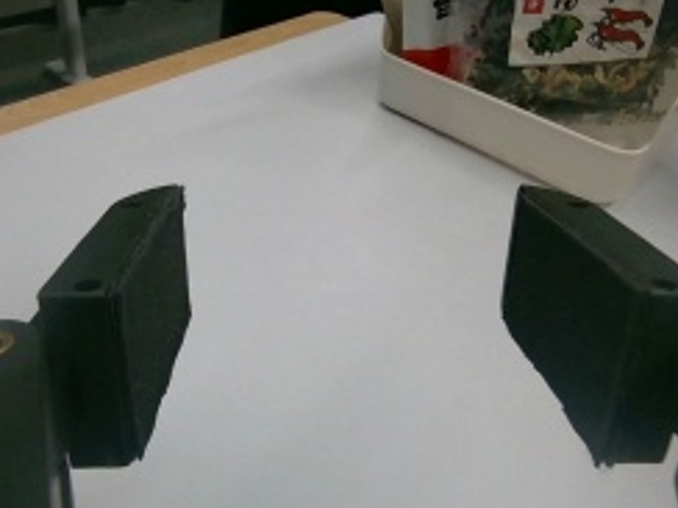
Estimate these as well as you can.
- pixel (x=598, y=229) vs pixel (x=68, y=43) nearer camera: pixel (x=598, y=229)
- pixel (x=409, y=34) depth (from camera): 18.3 inches
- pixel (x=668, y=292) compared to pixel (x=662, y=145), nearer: pixel (x=668, y=292)
